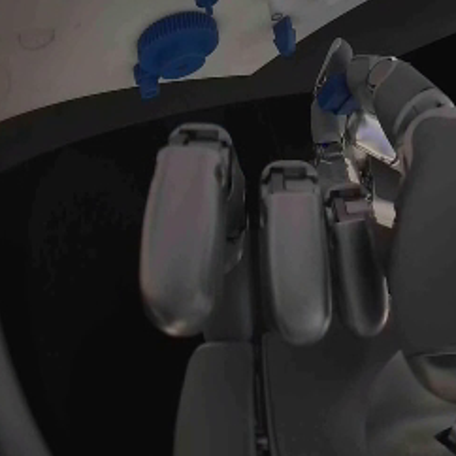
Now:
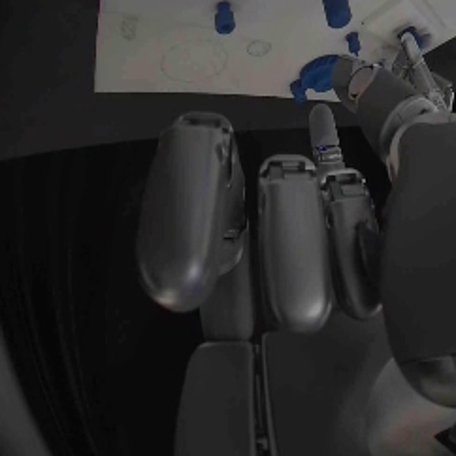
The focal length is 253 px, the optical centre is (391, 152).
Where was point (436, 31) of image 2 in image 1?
out of view
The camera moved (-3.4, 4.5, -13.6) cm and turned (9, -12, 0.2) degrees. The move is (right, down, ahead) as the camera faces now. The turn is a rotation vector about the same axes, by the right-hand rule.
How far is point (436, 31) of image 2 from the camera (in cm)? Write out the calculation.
In image 1: out of view, so can't triangulate
Depth ≈ 32.1 cm
